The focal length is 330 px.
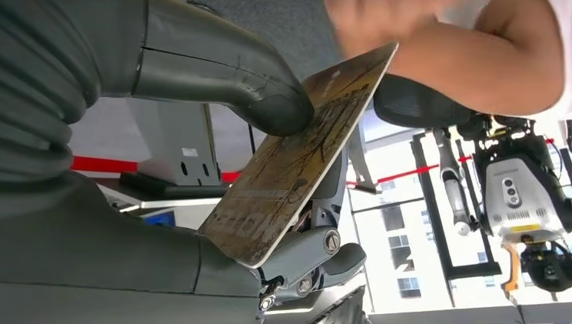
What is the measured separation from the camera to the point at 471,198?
5.254 ft

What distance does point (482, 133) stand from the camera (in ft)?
5.014

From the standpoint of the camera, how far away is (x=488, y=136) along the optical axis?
1519mm

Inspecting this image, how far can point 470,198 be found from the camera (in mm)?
1596

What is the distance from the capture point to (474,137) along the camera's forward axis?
60.84 inches

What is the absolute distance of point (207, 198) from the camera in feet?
3.663

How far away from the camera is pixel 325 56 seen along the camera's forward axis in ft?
7.904

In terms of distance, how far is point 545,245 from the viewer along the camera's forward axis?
4.448 ft

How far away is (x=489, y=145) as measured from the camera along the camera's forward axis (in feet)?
4.950
